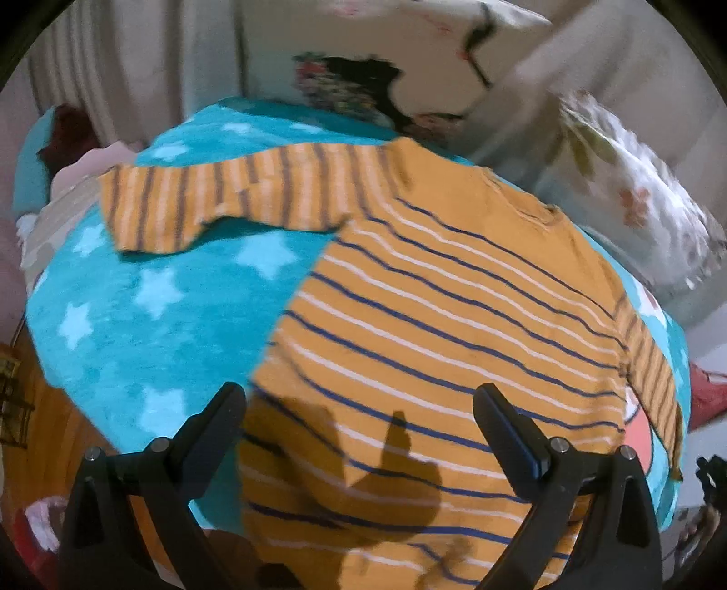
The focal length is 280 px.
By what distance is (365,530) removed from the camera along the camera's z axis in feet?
0.451

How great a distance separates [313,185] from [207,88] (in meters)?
0.342

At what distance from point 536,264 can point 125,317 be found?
0.424m

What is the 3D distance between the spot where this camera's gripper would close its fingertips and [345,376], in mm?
59

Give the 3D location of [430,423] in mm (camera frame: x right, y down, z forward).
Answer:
(50, 84, 181)

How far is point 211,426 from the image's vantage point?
75 mm

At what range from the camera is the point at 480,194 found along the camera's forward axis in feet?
1.010

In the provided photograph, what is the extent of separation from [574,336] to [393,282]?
8.44 inches

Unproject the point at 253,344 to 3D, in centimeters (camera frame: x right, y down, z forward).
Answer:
(-7.8, 3.0, 19.4)

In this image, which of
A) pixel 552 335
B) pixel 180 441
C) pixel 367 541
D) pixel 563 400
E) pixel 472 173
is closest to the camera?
pixel 180 441

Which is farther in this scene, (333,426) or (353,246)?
(353,246)

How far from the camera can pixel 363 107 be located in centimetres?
33.7

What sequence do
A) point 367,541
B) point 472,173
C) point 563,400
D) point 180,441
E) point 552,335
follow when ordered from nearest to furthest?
point 180,441 → point 367,541 → point 563,400 → point 552,335 → point 472,173

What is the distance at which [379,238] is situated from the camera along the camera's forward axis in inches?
9.75

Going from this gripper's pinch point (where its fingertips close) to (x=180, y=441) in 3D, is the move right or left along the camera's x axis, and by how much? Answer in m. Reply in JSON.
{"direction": "left", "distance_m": 0.053}

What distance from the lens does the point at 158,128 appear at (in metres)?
0.448

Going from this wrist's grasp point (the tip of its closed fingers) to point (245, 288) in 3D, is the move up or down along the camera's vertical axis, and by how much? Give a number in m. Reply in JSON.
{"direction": "up", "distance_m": 0.048}

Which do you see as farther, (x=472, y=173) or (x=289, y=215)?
(x=472, y=173)

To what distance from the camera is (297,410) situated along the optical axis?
17.1 centimetres

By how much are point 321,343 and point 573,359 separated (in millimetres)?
259

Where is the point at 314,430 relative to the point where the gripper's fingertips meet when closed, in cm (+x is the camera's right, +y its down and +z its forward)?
(-2.9, 4.7, 3.6)

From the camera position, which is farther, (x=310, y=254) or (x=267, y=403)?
(x=310, y=254)

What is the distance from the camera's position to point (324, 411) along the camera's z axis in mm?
173

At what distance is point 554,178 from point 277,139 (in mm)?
427

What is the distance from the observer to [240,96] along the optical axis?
0.373m

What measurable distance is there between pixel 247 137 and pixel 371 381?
337mm

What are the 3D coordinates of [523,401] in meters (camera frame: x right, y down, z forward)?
(0.141, 0.084, 0.200)
